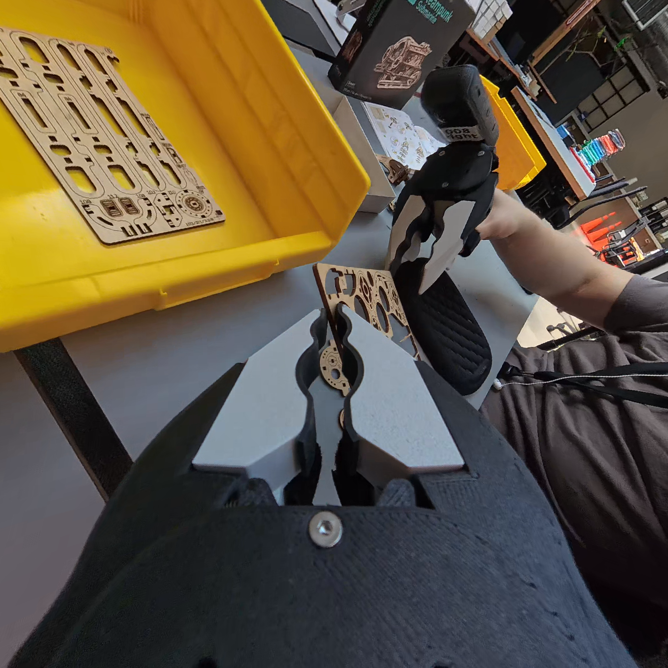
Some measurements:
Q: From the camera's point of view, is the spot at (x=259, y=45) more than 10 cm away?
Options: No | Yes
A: Yes
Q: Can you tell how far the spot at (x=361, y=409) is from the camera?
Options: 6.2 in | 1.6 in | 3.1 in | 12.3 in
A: 3.1 in
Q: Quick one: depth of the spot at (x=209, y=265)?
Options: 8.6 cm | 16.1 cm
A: 16.1 cm
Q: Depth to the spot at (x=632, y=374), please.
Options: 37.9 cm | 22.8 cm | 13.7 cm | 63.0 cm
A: 37.9 cm
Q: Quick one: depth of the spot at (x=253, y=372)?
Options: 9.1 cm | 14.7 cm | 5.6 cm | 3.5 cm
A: 9.1 cm
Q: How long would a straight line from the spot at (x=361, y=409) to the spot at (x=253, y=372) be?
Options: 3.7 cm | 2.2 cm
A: 3.7 cm
